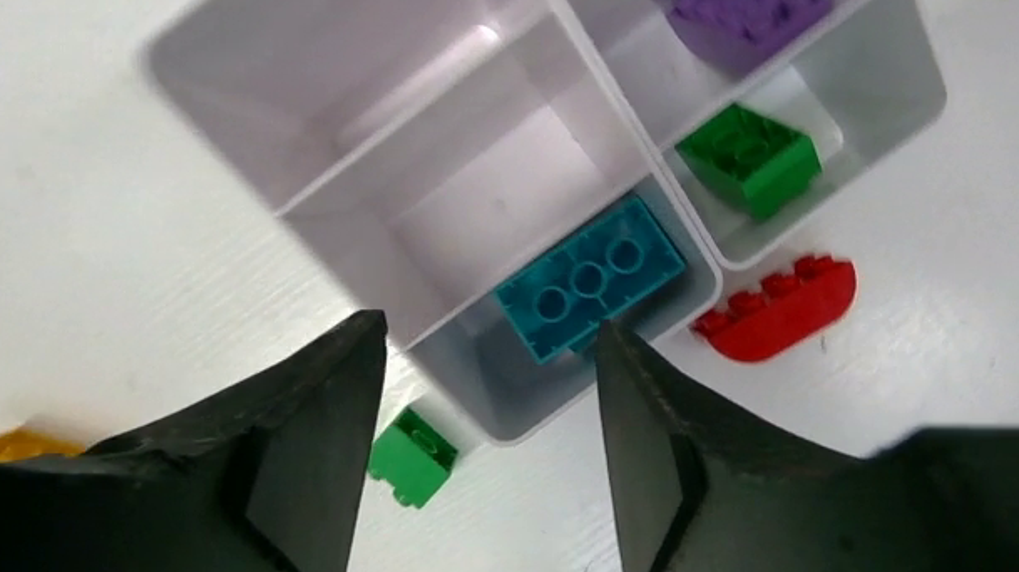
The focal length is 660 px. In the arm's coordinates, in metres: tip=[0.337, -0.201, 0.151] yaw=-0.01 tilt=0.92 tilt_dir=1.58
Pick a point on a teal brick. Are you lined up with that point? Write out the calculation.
Teal brick: at (588, 275)
Where the gripper would land if lowered vertically: (504, 315)
Gap right in the image: about 0.031 m
Gap up in the image: about 0.014 m
Image right, in the arm's axes = (cos(yaw), sin(yaw)) = (cos(-0.01), sin(-0.01)) = (1.000, -0.010)
Image up, in the arm's axes = (-sin(yaw), cos(yaw)) = (0.010, 1.000)
Move = gap right * image right + gap up * image up = 0.031 * (1.000, -0.010) + 0.014 * (0.010, 1.000) = (0.031, 0.014) m
Target = tip + move = (0.337, -0.201) + (0.031, 0.014) = (0.368, -0.187) m
Distance to move = sqrt(0.031^2 + 0.014^2) = 0.034 m
Lined up (within 0.02 m)? 0.034 >= 0.02, so no
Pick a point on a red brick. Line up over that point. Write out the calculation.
Red brick: at (778, 308)
Where the gripper would land if lowered vertically: (504, 315)
Gap right in the image: about 0.106 m
Gap up in the image: about 0.002 m
Image right, in the arm's axes = (cos(yaw), sin(yaw)) = (cos(-0.01), sin(-0.01)) = (1.000, -0.010)
Image up, in the arm's axes = (-sin(yaw), cos(yaw)) = (0.010, 1.000)
Move = gap right * image right + gap up * image up = 0.106 * (1.000, -0.010) + 0.002 * (0.010, 1.000) = (0.106, 0.001) m
Target = tip + move = (0.337, -0.201) + (0.106, 0.001) = (0.443, -0.200) m
Distance to move = sqrt(0.106^2 + 0.001^2) = 0.106 m
Lined up already (within 0.02 m)? 0.106 >= 0.02, so no
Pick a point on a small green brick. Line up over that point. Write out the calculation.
Small green brick: at (412, 455)
Where the gripper would land if lowered vertically: (504, 315)
Gap right in the image: about -0.036 m
Gap up in the image: about -0.057 m
Image right, in the arm's axes = (cos(yaw), sin(yaw)) = (cos(-0.01), sin(-0.01)) = (1.000, -0.010)
Image up, in the arm's axes = (-sin(yaw), cos(yaw)) = (0.010, 1.000)
Move = gap right * image right + gap up * image up = -0.036 * (1.000, -0.010) + (-0.057) * (0.010, 1.000) = (-0.037, -0.057) m
Target = tip + move = (0.337, -0.201) + (-0.037, -0.057) = (0.300, -0.258) m
Distance to move = sqrt((-0.037)^2 + (-0.057)^2) = 0.068 m
Lined up already (within 0.02 m)? 0.068 >= 0.02, so no
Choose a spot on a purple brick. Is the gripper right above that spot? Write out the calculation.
Purple brick: at (745, 9)
Where the gripper would land if lowered vertically: (504, 315)
Gap right in the image: about 0.089 m
Gap up in the image: about 0.113 m
Image right, in the arm's axes = (cos(yaw), sin(yaw)) = (cos(-0.01), sin(-0.01)) = (1.000, -0.010)
Image up, in the arm's axes = (-sin(yaw), cos(yaw)) = (0.010, 1.000)
Move = gap right * image right + gap up * image up = 0.089 * (1.000, -0.010) + 0.113 * (0.010, 1.000) = (0.090, 0.112) m
Target = tip + move = (0.337, -0.201) + (0.090, 0.112) = (0.427, -0.089) m
Distance to move = sqrt(0.090^2 + 0.112^2) = 0.144 m
Lined up (within 0.02 m)? 0.144 >= 0.02, so no
